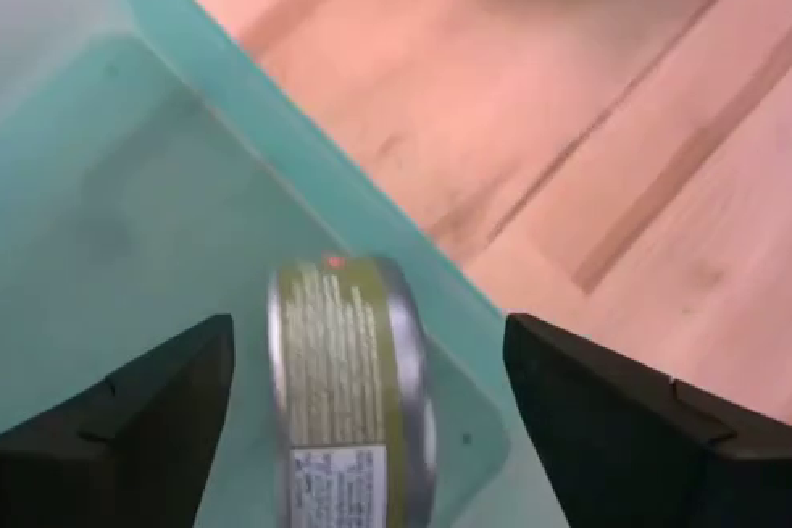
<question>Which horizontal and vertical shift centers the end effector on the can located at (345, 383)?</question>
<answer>Left: 0.6 centimeters; down: 1.4 centimeters.</answer>
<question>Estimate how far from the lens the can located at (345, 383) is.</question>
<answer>11.6 centimeters.</answer>
